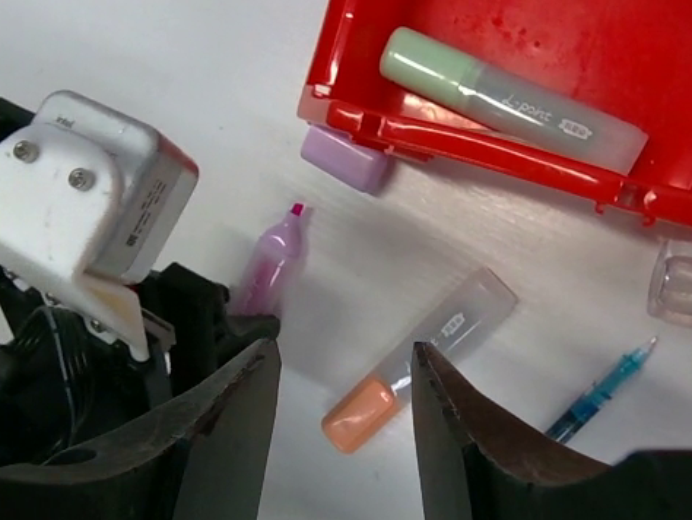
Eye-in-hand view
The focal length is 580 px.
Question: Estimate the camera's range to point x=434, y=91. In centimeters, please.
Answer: about 25.3 cm

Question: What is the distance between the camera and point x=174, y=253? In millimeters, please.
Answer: about 334 mm

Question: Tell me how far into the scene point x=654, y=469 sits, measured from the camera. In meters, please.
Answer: about 0.032 m

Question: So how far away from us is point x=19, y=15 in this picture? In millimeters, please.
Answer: about 372 mm

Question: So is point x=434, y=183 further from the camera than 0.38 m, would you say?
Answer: no

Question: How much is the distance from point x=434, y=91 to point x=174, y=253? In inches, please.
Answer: about 6.9 in

